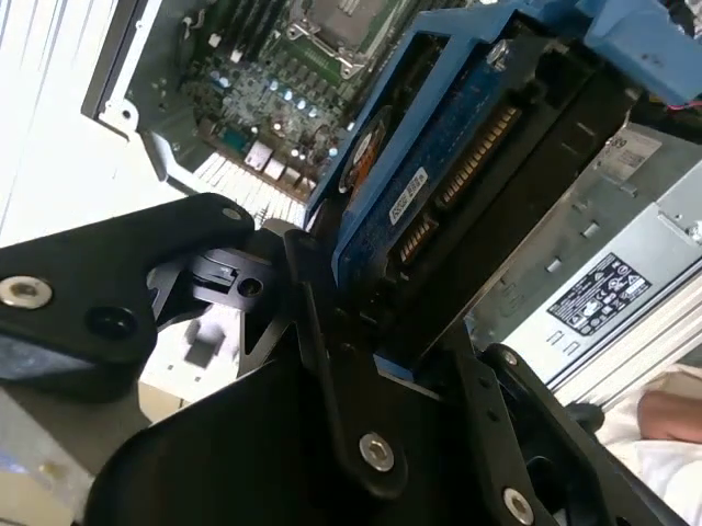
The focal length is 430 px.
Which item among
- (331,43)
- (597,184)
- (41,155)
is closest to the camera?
(597,184)

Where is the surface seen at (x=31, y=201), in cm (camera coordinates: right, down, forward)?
(-35.0, -7.2, 46.8)

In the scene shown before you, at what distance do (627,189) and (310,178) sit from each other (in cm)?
27.1

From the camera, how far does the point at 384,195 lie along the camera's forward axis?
0.115m

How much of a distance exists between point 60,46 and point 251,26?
0.183 metres

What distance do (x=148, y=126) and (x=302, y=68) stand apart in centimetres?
15.8

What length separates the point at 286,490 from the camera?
6.0cm

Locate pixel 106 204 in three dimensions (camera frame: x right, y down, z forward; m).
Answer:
(-0.268, -0.069, 0.470)

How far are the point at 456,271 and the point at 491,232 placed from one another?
0.43 inches

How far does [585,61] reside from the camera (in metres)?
0.075

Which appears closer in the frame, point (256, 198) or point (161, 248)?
point (161, 248)

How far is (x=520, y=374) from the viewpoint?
4.33 inches

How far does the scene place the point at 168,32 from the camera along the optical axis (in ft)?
1.001

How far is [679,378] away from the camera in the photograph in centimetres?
85.0

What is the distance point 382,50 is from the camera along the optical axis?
379 mm

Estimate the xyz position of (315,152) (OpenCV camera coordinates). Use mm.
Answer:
(-36, -111, 421)

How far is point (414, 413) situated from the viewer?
84mm

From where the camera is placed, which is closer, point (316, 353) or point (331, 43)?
point (316, 353)

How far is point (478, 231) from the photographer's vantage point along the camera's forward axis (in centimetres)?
8.9

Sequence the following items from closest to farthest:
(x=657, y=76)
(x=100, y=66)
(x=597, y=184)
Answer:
(x=657, y=76), (x=100, y=66), (x=597, y=184)

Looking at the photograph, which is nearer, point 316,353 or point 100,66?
point 316,353

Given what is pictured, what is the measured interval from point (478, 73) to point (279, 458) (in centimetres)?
8.6

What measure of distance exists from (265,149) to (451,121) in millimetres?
320
